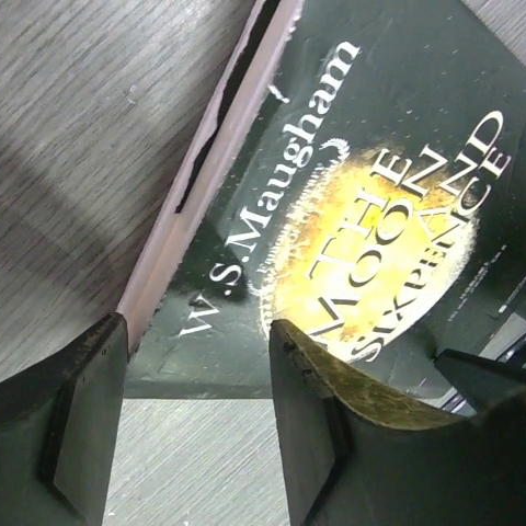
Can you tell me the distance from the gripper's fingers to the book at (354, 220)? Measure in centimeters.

Approximately 6.2 cm.

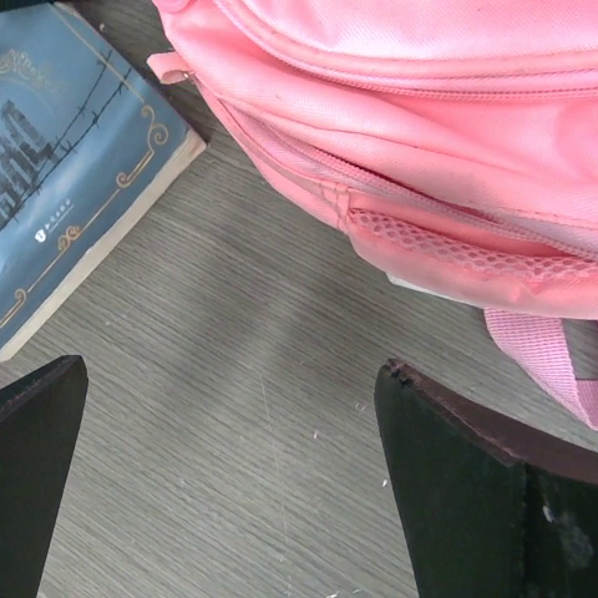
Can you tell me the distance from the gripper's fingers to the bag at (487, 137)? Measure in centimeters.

Approximately 10.1 cm.

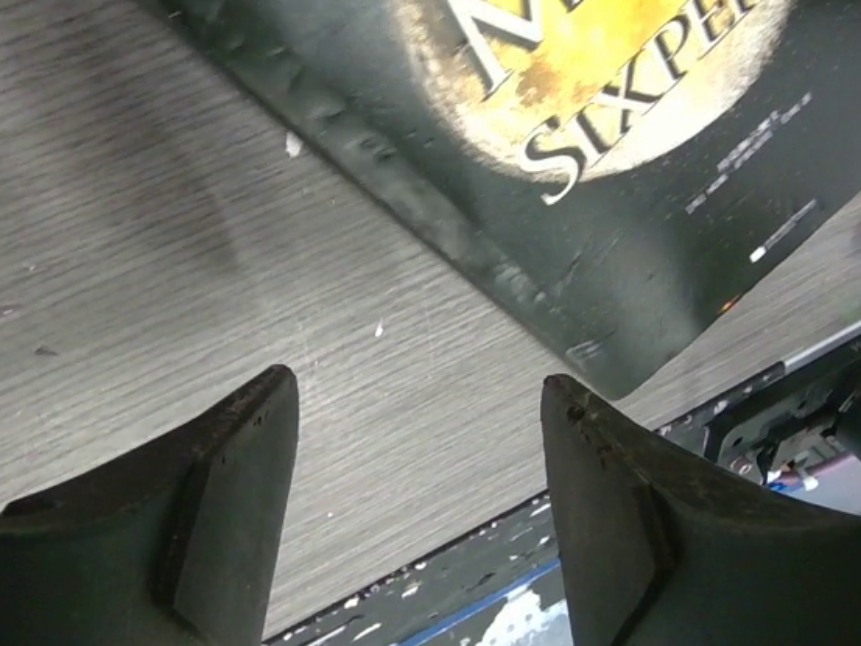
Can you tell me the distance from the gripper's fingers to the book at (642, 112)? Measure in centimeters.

Approximately 8.1 cm.

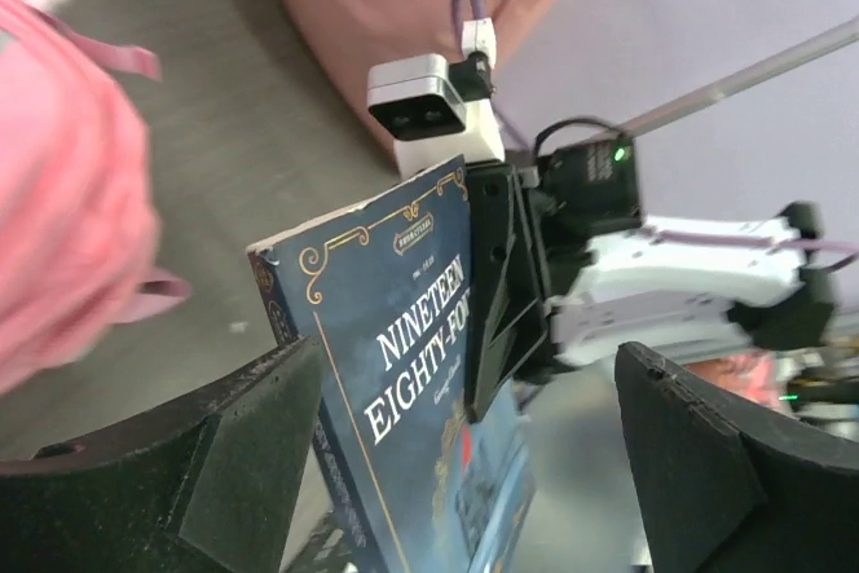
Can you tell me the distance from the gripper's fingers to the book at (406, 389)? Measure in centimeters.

Approximately 7.3 cm.

